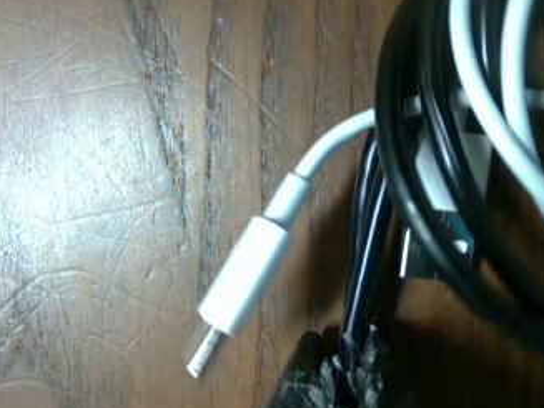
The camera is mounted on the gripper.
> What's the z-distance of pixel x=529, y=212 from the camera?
~9cm
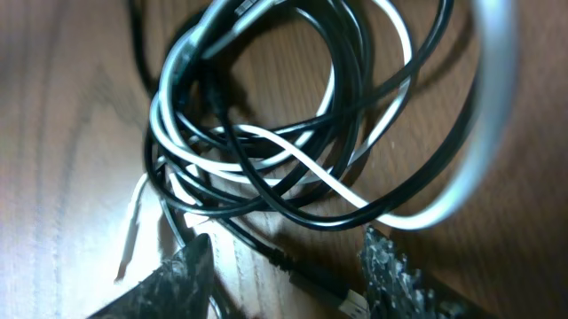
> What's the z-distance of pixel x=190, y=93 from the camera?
~14cm
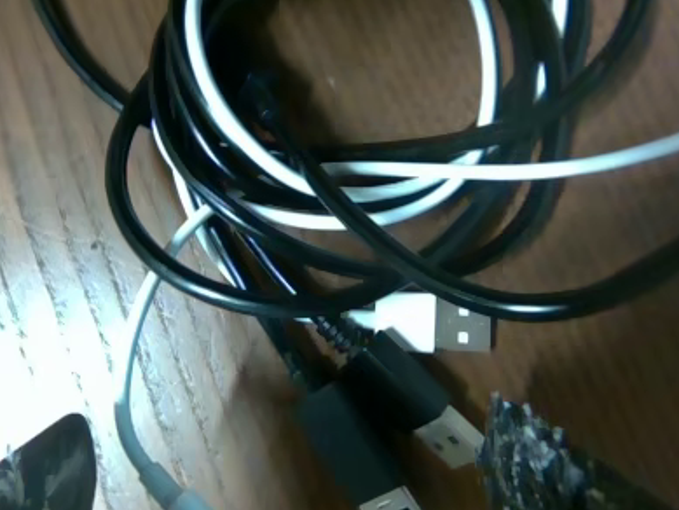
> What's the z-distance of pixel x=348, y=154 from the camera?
~13cm
